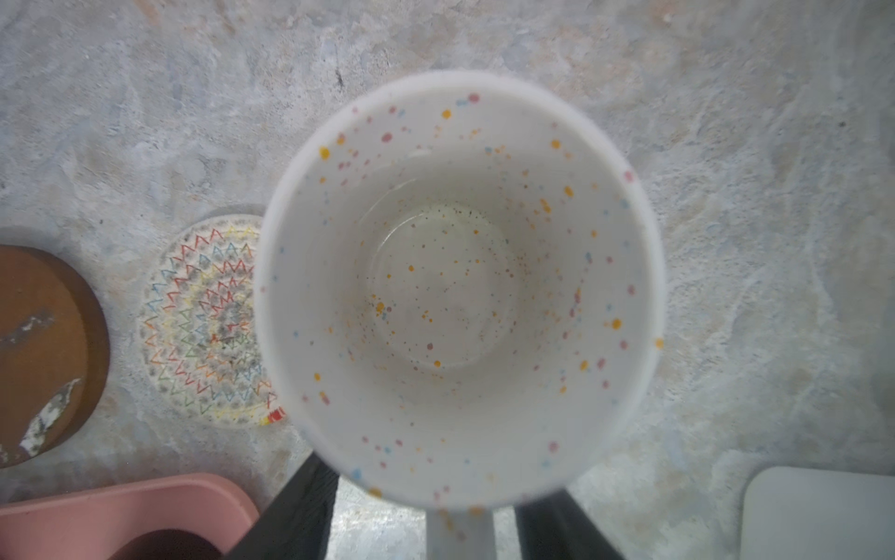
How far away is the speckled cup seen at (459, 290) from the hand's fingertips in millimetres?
approximately 77mm
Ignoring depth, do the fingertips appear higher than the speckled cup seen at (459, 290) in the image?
no
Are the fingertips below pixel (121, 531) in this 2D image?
no
